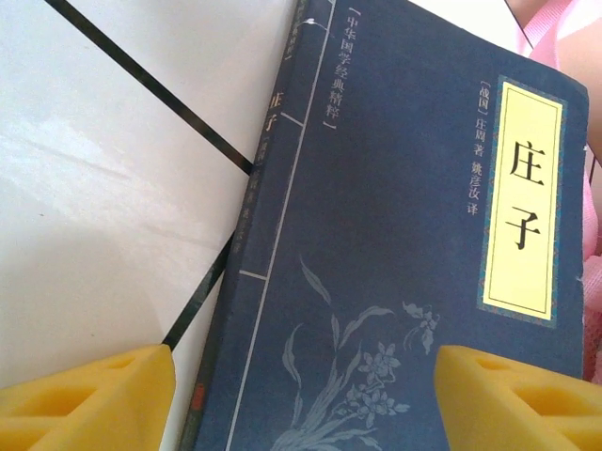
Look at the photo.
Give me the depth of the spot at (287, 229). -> 10.8 cm.
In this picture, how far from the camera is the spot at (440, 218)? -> 13.0 cm.
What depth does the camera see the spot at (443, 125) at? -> 13.7 cm.
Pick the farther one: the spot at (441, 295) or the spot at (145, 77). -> The spot at (441, 295).
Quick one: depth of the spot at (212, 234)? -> 10.8 cm.
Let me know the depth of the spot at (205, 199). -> 10.8 cm.
